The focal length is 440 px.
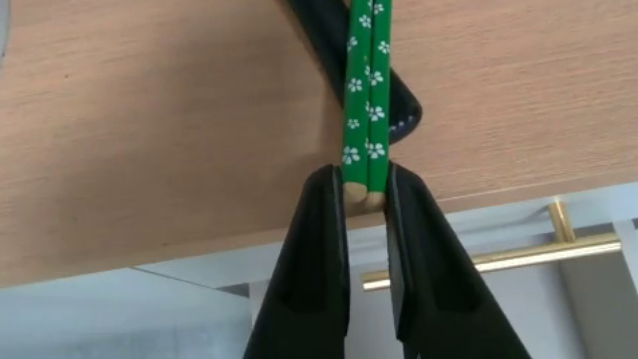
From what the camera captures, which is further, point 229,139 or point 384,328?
point 384,328

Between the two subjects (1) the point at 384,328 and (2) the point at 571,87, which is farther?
(1) the point at 384,328

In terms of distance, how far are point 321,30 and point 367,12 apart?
19 mm

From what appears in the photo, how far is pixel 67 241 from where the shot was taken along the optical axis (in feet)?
0.528

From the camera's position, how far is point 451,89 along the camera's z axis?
161 millimetres

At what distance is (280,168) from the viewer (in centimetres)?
16.0

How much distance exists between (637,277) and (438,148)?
0.352 m

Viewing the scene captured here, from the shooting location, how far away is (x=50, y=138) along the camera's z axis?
0.180 m

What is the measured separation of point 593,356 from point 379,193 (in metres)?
0.496

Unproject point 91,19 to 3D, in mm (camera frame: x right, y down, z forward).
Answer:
(-103, -73, 202)

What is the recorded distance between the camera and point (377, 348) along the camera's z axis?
0.529 m

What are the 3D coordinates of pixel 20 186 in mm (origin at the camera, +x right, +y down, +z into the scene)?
(-117, 3, 173)

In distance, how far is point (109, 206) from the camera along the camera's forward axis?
0.164 m

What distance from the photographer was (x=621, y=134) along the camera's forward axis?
14.6 cm

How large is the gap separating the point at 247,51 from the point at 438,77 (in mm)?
78

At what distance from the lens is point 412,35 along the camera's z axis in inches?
6.81

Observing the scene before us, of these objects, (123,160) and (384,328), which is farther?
(384,328)

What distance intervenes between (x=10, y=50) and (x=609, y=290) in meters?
0.509

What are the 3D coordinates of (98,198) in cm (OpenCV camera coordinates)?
(-8.3, 0.7, 16.6)

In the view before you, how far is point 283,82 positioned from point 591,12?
0.399 ft

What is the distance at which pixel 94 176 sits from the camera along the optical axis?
0.170 m
